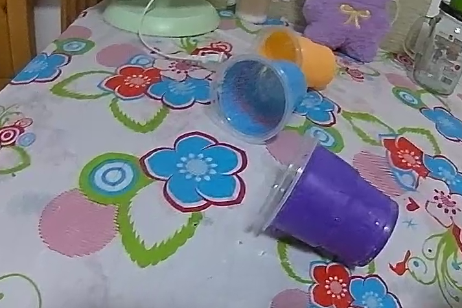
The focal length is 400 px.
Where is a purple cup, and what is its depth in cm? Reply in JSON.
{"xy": [330, 210], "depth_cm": 24.0}
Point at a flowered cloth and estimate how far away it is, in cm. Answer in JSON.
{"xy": [96, 255], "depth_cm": 24.5}
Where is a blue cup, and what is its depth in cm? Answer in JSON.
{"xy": [258, 90], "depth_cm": 35.8}
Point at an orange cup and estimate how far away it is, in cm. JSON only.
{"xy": [300, 58], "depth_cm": 38.3}
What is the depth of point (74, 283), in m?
0.228
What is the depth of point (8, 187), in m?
0.270
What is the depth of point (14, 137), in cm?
30.6
